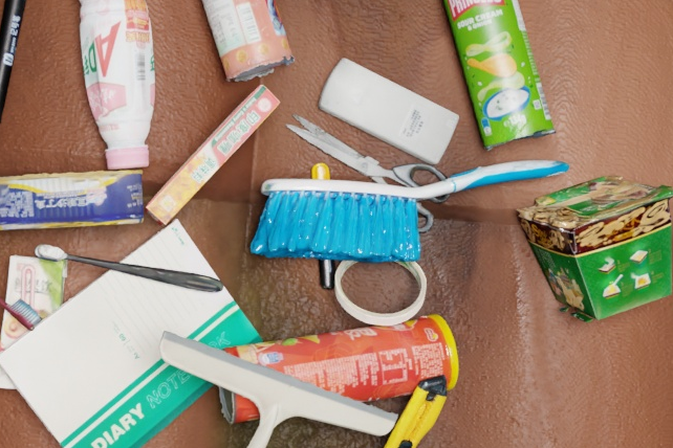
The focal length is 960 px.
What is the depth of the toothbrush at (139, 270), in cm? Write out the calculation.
Edge pixels: (34, 250), (224, 288)
Physical span parallel to the image plane ≈ 17.7 cm
Span in the image = √((224 - 34)² + (288 - 250)²) = 194 px
Depth = focal length · physical span / span in the image = 960 · 17.7 / 194 = 87.6 cm
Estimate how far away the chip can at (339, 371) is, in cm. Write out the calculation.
Edge pixels: (219, 391), (457, 352)
Physical span parallel to the image plane ≈ 22.3 cm
Span in the image = √((457 - 219)² + (391 - 352)²) = 241 px
Depth = focal length · physical span / span in the image = 960 · 22.3 / 241 = 88.8 cm
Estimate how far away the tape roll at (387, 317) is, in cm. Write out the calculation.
Edge pixels: (333, 289), (427, 289)
Physical span parallel to the image plane ≈ 9.0 cm
Span in the image = 427 - 333 = 94 px
Depth = focal length · physical span / span in the image = 960 · 9.0 / 94 = 91.9 cm
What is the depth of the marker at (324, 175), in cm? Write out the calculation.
Edge pixels: (320, 162), (330, 289)
Physical span parallel to the image plane ≈ 12.4 cm
Span in the image = √((330 - 320)² + (289 - 162)²) = 127 px
Depth = focal length · physical span / span in the image = 960 · 12.4 / 127 = 93.7 cm
